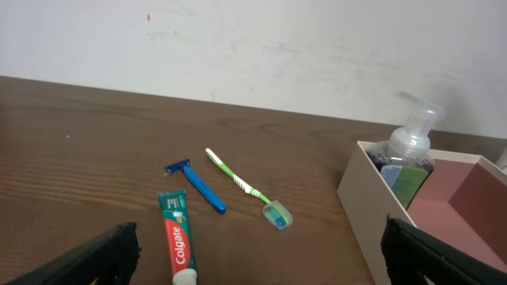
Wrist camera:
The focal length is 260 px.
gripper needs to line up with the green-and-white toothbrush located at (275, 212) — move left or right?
right
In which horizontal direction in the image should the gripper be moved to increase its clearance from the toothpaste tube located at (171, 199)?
right
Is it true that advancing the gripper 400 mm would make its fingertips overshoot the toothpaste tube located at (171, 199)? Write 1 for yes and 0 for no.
1
